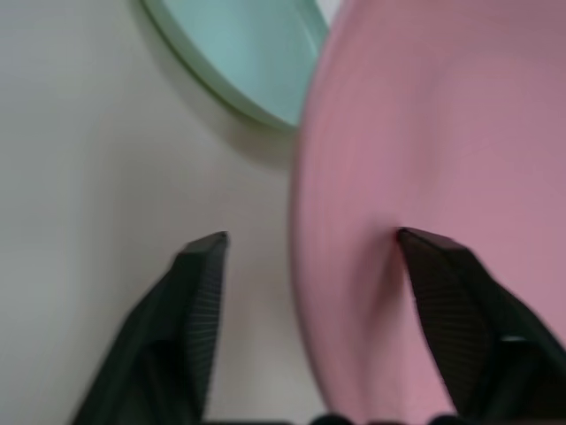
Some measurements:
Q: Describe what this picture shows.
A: A close-up, slightly blurry view of a pink plate and part of a pale green plate on a light surface, with two dark gripper fingers at the bottom.
Q: Next, the distance between the surface at (x=256, y=166) and the pink plate @ (x=424, y=178). (in cm) No need to be exact. Number only.
A: 11
Q: Depth of the surface at (x=457, y=151) from the viewer? (in cm) No need to be exact. Number only.
A: 11
Q: closest to cam between the surface at (x=256, y=166) and the surface at (x=458, y=156)?
A: surface at (x=458, y=156)
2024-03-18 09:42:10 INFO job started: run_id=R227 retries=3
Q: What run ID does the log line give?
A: R227
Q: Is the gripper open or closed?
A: Open
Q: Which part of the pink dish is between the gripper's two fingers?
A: Its left rim
